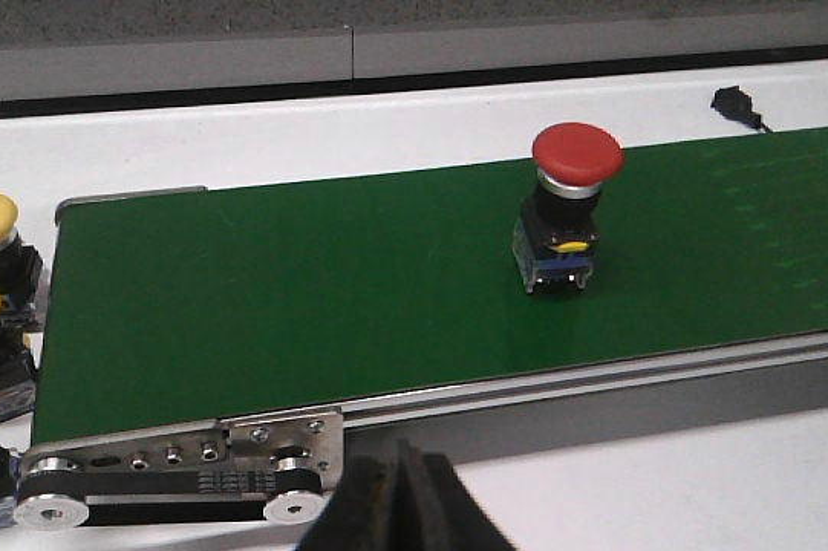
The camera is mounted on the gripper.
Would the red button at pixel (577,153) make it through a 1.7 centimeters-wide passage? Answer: no
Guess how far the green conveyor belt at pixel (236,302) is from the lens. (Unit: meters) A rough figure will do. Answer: 0.36 meters
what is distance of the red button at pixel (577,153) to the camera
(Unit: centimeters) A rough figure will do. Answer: 31 centimeters
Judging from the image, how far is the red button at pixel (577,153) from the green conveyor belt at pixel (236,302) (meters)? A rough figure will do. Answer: 0.17 meters
